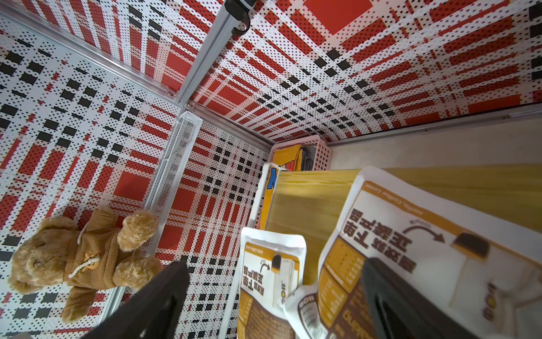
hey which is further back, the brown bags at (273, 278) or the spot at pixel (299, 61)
spot at pixel (299, 61)
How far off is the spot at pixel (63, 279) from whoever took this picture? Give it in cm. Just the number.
41.5
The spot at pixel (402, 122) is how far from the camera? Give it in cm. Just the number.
51.1
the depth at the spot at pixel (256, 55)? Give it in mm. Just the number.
396
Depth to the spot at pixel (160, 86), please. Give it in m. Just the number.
0.588
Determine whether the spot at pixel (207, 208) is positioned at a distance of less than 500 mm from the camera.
Nope
